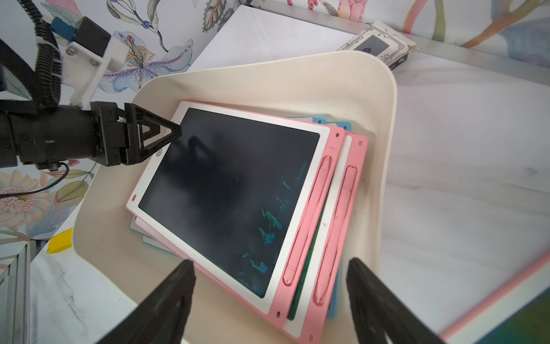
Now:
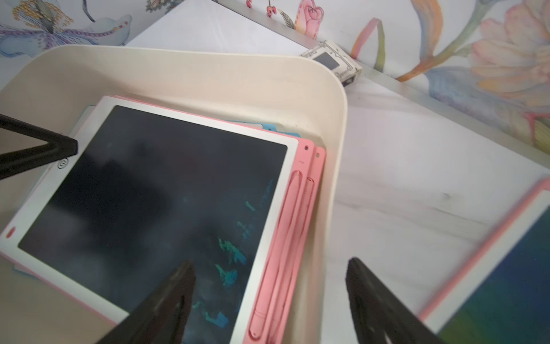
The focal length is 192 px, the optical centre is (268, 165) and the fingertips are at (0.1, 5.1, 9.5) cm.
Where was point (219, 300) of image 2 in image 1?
[261, 254]
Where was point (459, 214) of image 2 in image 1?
[546, 190]
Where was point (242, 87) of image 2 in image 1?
[291, 86]
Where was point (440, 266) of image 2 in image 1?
[520, 246]
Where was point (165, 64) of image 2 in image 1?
[225, 78]
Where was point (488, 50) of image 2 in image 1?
out of view
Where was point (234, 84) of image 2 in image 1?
[284, 85]
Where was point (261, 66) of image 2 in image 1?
[309, 65]
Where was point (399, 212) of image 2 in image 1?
[467, 191]
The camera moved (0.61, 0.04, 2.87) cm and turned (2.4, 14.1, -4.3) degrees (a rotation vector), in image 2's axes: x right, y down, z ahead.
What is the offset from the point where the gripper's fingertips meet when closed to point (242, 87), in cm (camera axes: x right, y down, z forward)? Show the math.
Same point in image 1: (291, 86)
Lens distortion: small
Without the rotation = (291, 86) rotated by (-2.4, -14.1, 4.3) degrees = (249, 96)
Parallax in y = 96 - 87 = 9 px, too small to triangulate
Depth ≈ 20.3 cm
Right of the camera ≈ -2.7 cm
Down from the camera ≈ -7.7 cm
From the fingertips = (right, down, depth) - fingertips = (-2.7, -7.7, 20.3) - (0.1, 5.1, 9.5) = (-2.8, -12.8, 10.8) cm
Between the fingers? no
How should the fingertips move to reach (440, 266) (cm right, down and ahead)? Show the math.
Same point in image 1: (520, 246)
Lens distortion: small
Without the rotation = (520, 246) rotated by (-2.4, -14.1, 4.3) degrees = (419, 249)
Parallax in x = 419 - 440 = -21 px
Pixels from centre = 419 - 268 = 151 px
Depth = (focal length × move right - pixels from centre × move ahead) / parallax = (192 × 0.61 - 151 × 2.87) / (-21) = (117.12 - 433.37) / (-21) = -316.25 / (-21) = 15.1 cm
Right of the camera ≈ 13.5 cm
Down from the camera ≈ 7.4 cm
From the fingertips = (right, down, depth) - fingertips = (13.5, 7.4, 15.1) - (0.1, 5.1, 9.5) = (13.4, 2.3, 5.6) cm
Between the fingers? no
